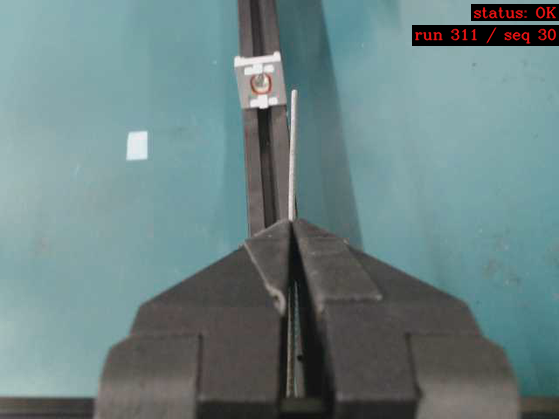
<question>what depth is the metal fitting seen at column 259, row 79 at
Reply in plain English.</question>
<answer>Its depth is about 23.8 cm.</answer>
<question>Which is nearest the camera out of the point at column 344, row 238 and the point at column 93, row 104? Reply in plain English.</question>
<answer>the point at column 344, row 238</answer>
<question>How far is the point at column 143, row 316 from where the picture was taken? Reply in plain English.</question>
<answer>Somewhere near 9.0 cm.</answer>
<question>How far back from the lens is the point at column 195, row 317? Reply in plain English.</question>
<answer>Maybe 9.0 cm.</answer>
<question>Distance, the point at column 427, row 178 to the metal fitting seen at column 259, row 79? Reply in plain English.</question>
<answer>Estimated: 9.4 cm.</answer>
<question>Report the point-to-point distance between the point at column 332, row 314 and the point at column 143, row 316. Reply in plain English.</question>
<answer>Somewhere around 3.0 cm.</answer>
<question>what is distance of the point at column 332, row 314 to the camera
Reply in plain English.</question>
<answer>That's 9.2 cm.</answer>
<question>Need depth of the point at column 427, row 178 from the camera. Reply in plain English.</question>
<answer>Its depth is about 27.0 cm.</answer>
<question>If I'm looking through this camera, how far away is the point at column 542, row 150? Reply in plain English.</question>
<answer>Depth: 27.2 cm.</answer>
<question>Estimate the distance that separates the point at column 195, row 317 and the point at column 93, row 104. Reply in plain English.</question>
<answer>Around 25.3 cm, point to point.</answer>
